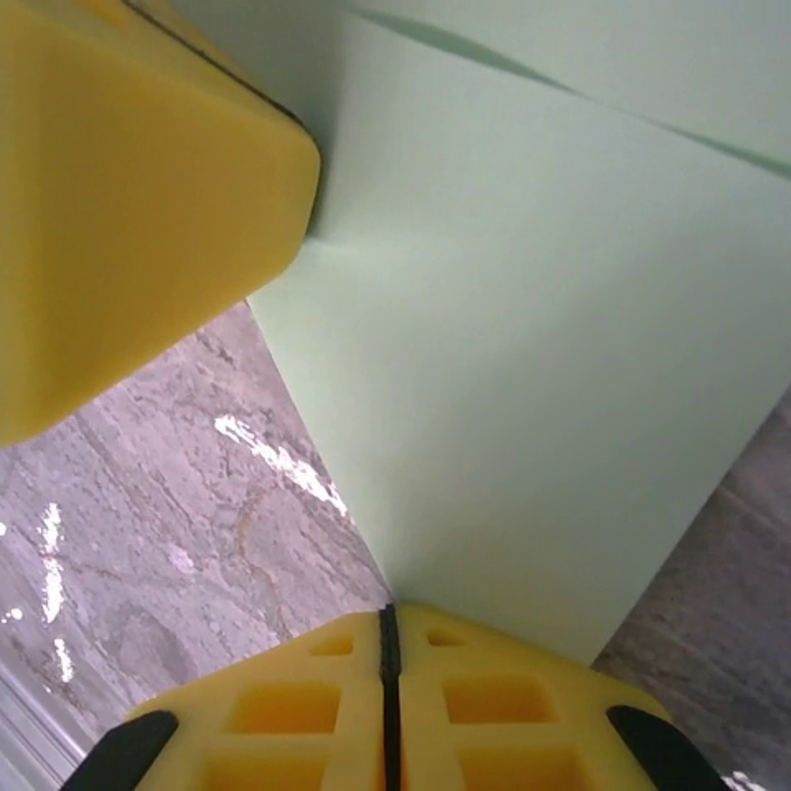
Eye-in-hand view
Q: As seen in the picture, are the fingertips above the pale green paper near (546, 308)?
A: No.
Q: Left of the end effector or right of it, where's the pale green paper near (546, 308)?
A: From what I can see, right.
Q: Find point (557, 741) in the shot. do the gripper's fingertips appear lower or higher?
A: In the shot, the gripper's fingertips appear higher than point (557, 741).
